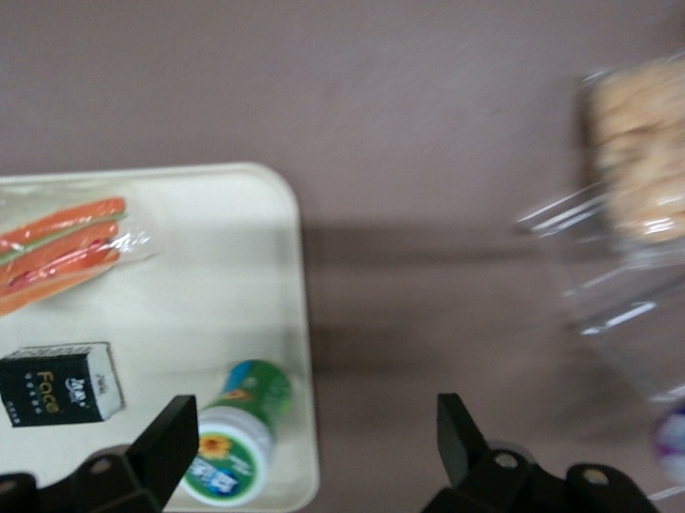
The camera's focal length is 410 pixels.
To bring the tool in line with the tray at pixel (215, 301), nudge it left.
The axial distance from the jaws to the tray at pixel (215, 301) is 145 millimeters.
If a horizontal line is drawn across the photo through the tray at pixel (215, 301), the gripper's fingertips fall below it.
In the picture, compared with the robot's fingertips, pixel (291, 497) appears lower.
